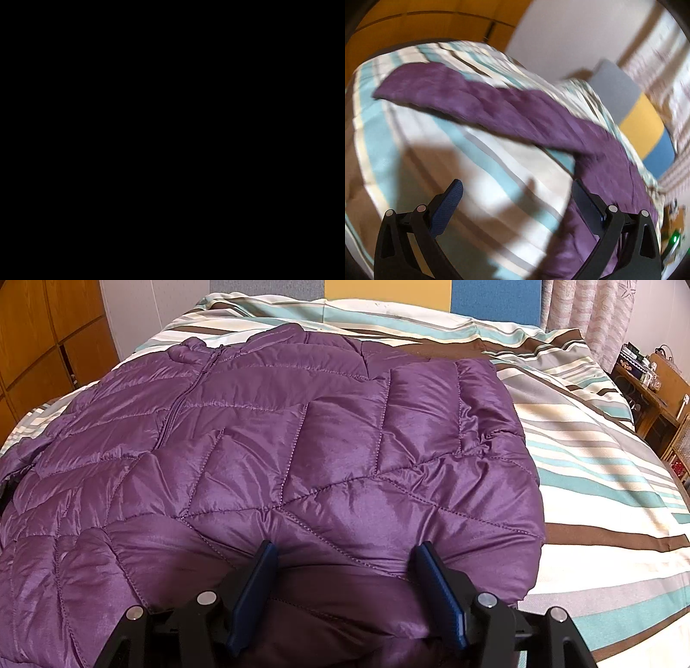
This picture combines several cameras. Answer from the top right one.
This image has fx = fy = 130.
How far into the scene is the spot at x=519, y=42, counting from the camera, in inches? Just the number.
48.0
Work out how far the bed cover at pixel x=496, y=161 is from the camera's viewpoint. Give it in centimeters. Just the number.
17.1
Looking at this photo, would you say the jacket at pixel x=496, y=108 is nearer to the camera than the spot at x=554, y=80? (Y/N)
Y
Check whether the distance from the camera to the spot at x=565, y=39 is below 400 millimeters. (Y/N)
N
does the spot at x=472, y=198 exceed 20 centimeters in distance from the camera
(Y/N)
N
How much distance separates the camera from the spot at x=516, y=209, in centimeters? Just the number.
14.2
